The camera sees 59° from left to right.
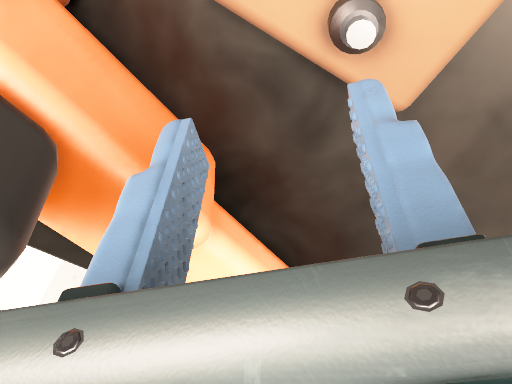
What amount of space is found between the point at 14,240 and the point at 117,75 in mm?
104

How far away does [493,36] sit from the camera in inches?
8.73

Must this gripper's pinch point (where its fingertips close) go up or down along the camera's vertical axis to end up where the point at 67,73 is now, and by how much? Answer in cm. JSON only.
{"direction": "up", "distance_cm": 2.5}

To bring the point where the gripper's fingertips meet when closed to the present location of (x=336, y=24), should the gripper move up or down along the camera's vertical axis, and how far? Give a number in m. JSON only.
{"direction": "up", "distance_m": 0.048}

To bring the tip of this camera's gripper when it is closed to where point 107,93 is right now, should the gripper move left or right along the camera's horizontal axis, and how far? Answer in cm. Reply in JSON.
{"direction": "left", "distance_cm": 6.9}

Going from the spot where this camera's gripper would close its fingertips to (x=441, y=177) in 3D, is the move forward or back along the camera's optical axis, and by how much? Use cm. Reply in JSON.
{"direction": "back", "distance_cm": 5.6}

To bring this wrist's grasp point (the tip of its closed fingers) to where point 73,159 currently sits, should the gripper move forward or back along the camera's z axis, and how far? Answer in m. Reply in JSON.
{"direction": "forward", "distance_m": 0.027}

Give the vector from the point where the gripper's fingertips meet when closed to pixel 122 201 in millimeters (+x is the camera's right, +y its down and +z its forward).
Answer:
(-40, 24, -33)

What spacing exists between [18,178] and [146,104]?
0.092 metres

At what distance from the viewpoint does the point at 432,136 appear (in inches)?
10.06

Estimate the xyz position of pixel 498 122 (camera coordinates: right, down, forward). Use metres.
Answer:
(0.132, -0.038, 0.249)

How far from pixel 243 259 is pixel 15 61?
0.456ft

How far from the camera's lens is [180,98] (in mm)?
248

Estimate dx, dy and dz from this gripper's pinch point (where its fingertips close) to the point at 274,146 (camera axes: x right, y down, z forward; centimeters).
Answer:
(0.5, -0.5, 11.2)

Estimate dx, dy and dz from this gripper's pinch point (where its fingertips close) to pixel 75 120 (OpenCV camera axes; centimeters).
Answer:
(-7.4, -0.5, 2.1)

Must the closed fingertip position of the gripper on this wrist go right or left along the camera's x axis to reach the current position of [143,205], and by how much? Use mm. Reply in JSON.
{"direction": "left", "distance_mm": 34}

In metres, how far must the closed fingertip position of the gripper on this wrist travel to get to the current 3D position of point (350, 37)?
0.062

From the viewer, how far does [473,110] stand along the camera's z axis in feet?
0.805

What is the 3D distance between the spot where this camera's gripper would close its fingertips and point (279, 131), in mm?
107

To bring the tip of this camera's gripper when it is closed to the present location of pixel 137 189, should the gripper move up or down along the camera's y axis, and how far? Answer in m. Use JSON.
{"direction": "down", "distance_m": 0.021}
